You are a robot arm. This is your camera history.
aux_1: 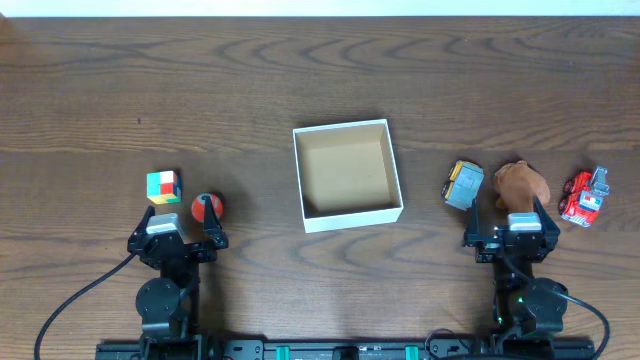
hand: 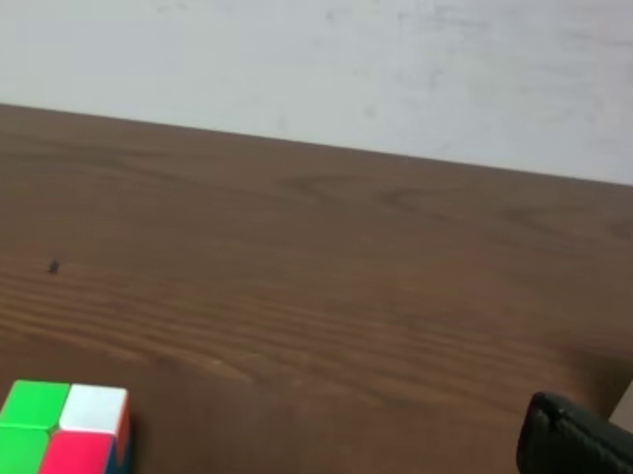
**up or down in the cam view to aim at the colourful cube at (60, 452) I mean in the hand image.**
down

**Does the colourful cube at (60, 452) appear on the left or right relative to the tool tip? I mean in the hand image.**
left

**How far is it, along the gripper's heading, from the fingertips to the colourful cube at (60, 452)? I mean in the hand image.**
86 mm

